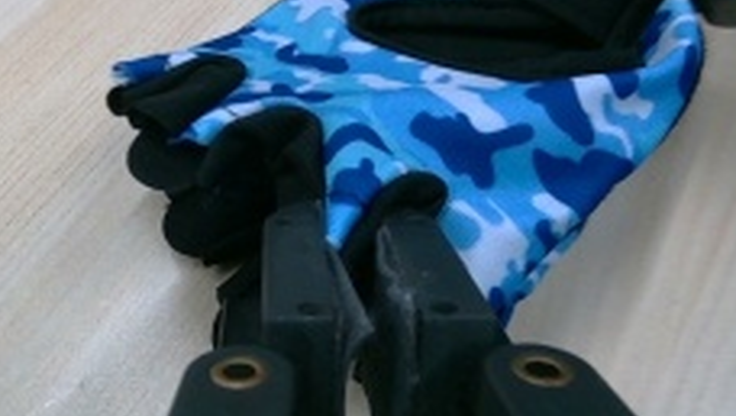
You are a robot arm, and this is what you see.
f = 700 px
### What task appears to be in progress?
The gripper appears to be grasping or handling a glove on the surface.

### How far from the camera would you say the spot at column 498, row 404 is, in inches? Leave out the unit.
2.6

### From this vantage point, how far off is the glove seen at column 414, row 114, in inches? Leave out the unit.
5.3

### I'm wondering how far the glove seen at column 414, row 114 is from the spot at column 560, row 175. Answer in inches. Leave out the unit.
1.2

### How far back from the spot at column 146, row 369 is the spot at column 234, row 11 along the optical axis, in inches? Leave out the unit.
2.1

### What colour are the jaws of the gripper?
Black

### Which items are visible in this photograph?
A patterned fingerless glove, a pair of black gripper jaws and a light wood-grain surface are visible.

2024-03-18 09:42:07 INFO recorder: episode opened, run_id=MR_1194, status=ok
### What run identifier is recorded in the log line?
MR_1194

